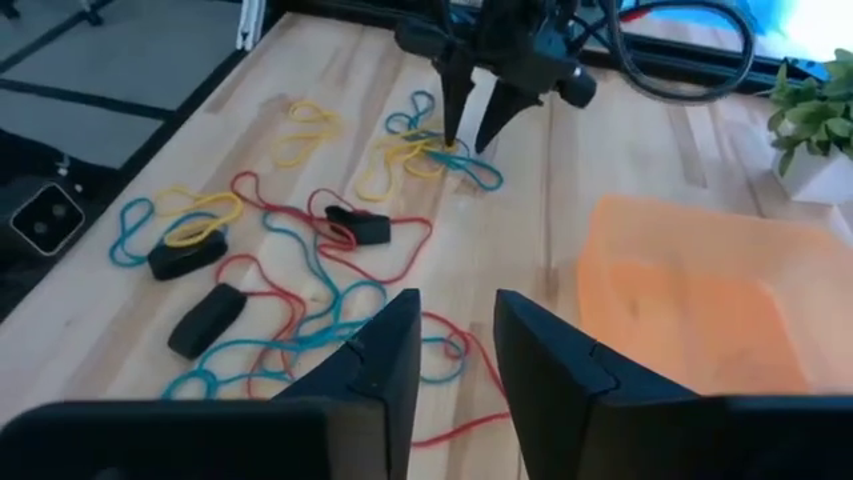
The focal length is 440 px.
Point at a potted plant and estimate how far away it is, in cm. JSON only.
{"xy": [809, 124], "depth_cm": 37.7}
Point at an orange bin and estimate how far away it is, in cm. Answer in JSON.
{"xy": [715, 291], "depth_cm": 36.1}
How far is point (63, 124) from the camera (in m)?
1.65
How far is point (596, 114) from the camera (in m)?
0.51
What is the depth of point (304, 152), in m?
0.43
